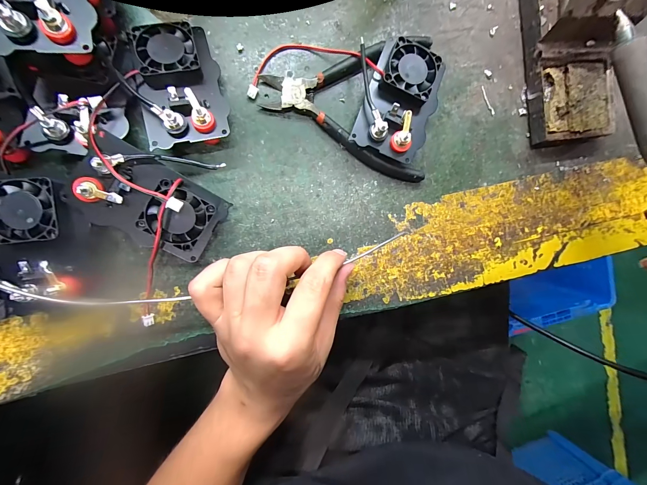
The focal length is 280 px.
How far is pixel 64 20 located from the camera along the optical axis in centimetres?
16.4

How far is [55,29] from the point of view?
0.160 meters

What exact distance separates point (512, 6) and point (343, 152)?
20.6 centimetres

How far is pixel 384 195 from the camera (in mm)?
248

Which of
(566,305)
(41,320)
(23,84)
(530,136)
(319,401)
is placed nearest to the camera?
(23,84)

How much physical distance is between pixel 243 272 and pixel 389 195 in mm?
145

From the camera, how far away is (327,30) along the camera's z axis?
23.1 centimetres

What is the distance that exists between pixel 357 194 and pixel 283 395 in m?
0.166

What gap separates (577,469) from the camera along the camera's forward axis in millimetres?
980

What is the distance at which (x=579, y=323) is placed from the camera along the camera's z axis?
94.5 cm

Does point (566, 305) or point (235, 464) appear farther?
point (566, 305)

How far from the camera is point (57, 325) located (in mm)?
211

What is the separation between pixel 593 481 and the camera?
932 mm

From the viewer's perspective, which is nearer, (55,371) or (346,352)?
(55,371)

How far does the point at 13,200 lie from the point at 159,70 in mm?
127

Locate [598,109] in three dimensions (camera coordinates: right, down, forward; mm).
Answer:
(247, -119, 253)

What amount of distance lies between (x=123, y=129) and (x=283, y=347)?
0.184 meters

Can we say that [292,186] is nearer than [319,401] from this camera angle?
Yes

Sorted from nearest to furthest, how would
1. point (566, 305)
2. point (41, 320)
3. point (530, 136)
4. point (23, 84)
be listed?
point (23, 84) < point (41, 320) < point (530, 136) < point (566, 305)

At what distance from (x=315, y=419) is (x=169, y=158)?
28.1 cm

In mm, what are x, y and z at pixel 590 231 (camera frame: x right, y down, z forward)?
(264, -11, 279)

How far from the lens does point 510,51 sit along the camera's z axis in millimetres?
256

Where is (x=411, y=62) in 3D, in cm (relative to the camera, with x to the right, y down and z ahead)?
(6.8, -13.9, 21.8)
